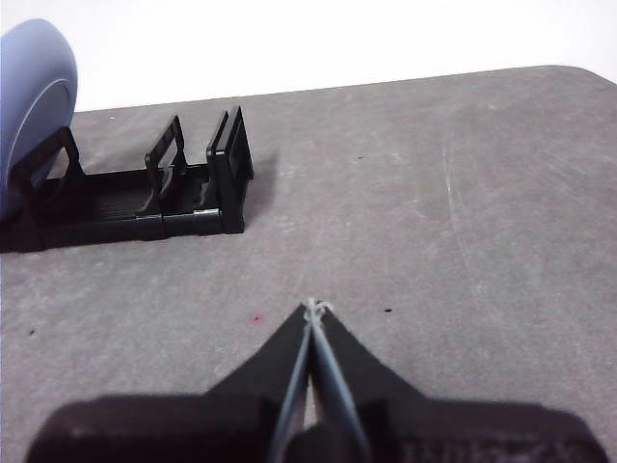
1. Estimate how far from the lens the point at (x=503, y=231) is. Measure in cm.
35.0 cm
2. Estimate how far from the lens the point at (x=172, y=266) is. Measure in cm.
35.3 cm
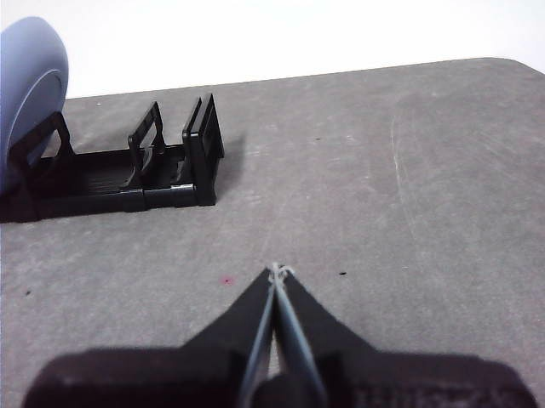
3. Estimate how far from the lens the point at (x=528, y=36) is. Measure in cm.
68.0 cm
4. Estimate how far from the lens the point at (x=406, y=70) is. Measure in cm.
68.6 cm
